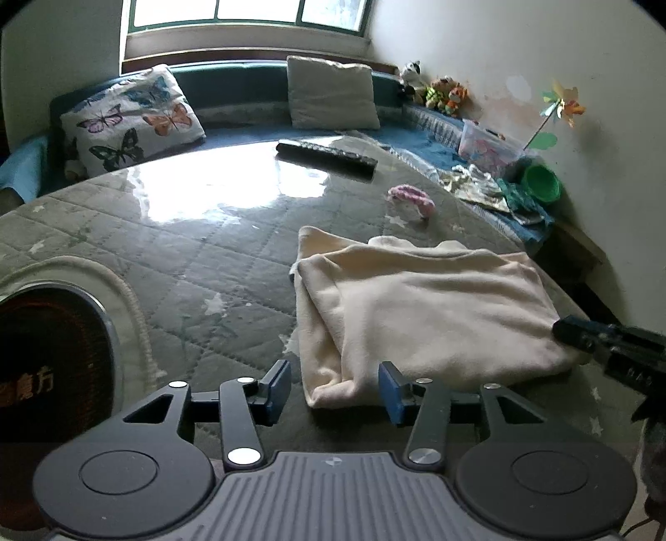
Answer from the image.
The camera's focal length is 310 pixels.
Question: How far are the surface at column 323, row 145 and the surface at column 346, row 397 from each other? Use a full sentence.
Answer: The surface at column 323, row 145 and the surface at column 346, row 397 are 19 inches apart.

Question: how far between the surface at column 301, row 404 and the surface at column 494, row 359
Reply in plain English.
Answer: Straight-line distance, the surface at column 301, row 404 to the surface at column 494, row 359: 6 inches.

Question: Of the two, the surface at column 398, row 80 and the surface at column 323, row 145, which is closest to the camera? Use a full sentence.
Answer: Out of the surface at column 398, row 80 and the surface at column 323, row 145, closest to the camera is the surface at column 323, row 145.

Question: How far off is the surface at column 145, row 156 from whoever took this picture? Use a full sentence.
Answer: The picture puts the surface at column 145, row 156 at a depth of 41 inches.

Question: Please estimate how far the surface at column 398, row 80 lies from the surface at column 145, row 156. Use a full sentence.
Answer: The surface at column 145, row 156 lies at a distance from the surface at column 398, row 80 of about 69 inches.

